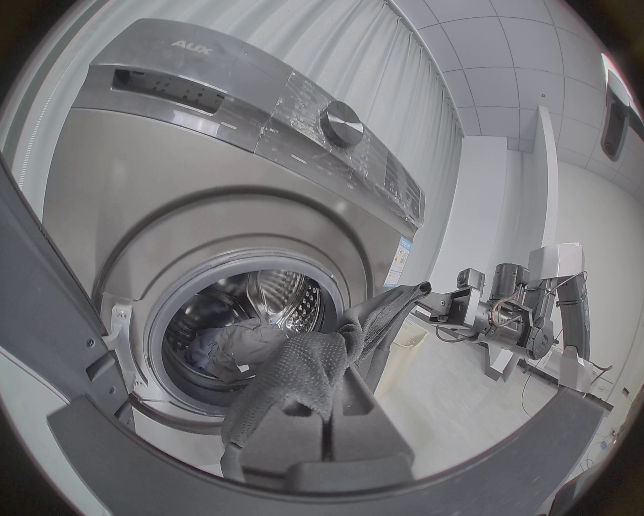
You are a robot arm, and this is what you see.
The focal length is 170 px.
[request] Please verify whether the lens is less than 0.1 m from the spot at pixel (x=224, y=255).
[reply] no
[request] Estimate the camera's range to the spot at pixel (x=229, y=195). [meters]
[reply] Maybe 0.154 m.
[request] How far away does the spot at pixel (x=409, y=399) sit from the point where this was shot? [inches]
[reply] Approximately 27.8 in.
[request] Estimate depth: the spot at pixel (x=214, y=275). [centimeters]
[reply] The depth is 16.2 cm.
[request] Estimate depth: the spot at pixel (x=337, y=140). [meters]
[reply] About 0.174 m.
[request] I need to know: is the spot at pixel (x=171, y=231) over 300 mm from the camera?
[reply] no
